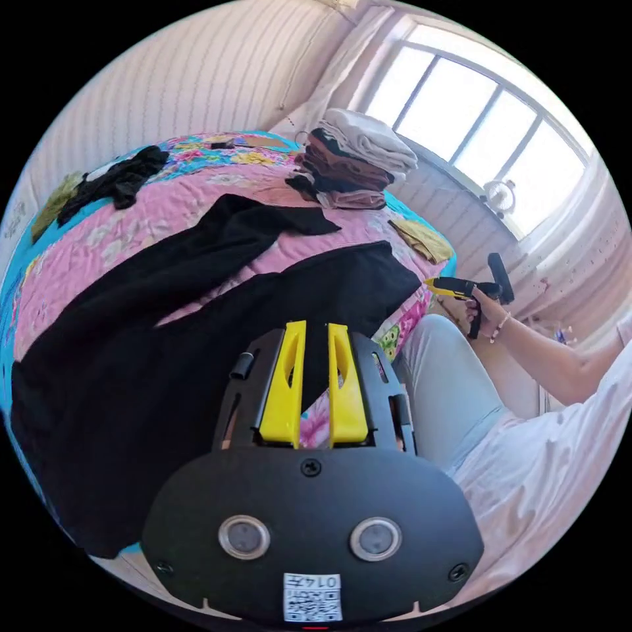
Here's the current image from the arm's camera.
> Which sits in front relative to the camera, the point at (170, 399) or the point at (428, 328)?
point at (170, 399)
> Find the depth of the point at (413, 191). Use millimetres.
1253
> How far into the scene is the point at (431, 384), counting from the camera? Use millimetres.
365
> From where this photo was taken, how far away is the point at (406, 253)? Use millimetres.
581
> Which of the point at (201, 234) and the point at (290, 176) is at the greater distance from the camera?
point at (290, 176)
